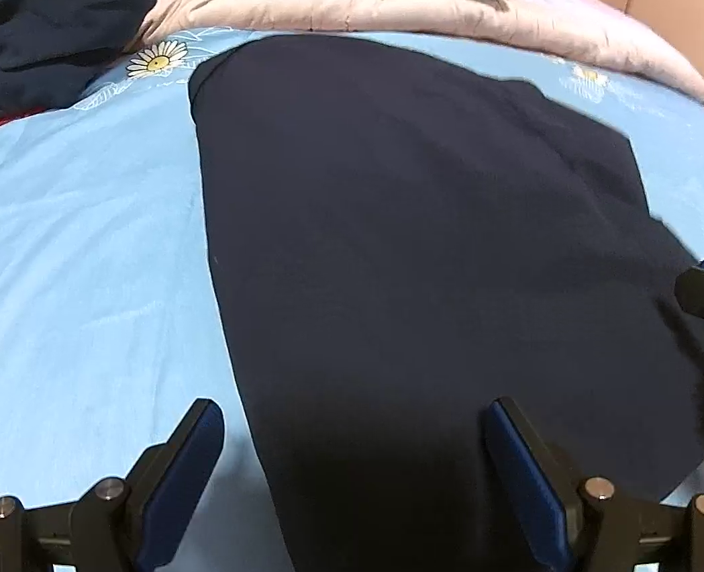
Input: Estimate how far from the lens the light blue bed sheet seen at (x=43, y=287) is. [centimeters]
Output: 21.7 cm from the camera.
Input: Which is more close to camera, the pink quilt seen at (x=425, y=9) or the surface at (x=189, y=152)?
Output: It's the surface at (x=189, y=152).
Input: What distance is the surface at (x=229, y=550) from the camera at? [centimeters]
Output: Around 13.6 cm.
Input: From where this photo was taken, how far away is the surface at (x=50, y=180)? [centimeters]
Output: Close to 29.2 cm.
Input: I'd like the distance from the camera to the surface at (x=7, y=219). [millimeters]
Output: I'd estimate 259 mm.
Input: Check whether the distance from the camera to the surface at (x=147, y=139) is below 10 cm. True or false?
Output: false
